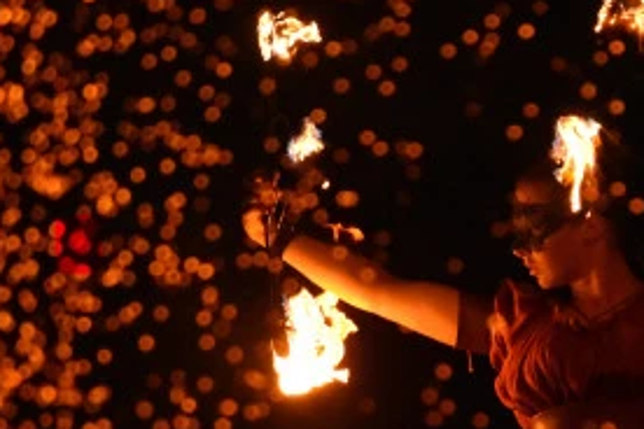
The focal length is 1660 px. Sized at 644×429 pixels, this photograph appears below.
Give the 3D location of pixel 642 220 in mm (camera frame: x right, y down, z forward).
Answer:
(860, 15, 4407)

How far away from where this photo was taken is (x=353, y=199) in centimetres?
780

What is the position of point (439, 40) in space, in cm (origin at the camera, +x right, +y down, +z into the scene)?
(55, -81, 777)

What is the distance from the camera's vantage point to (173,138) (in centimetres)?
759

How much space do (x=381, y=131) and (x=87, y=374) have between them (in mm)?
1883

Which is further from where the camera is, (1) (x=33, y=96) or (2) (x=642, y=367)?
(1) (x=33, y=96)

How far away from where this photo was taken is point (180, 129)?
299 inches

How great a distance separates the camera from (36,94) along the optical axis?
25.1 feet

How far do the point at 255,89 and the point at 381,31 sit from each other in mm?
705

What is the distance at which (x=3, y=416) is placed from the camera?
803 centimetres

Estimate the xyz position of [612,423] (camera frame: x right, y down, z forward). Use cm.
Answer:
(72, 52, 405)

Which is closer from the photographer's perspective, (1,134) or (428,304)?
(428,304)

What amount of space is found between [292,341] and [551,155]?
0.87 m

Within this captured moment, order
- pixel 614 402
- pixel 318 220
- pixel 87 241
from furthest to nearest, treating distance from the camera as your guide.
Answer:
pixel 87 241
pixel 318 220
pixel 614 402

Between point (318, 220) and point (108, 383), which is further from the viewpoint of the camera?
point (108, 383)

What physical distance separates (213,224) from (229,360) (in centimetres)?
70

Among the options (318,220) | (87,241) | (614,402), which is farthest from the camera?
(87,241)

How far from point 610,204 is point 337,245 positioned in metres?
0.83

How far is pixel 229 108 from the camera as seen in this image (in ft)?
25.1

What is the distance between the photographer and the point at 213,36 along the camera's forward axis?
743 cm

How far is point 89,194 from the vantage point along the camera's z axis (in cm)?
765

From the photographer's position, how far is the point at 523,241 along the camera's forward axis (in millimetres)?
4258

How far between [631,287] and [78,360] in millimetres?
4514
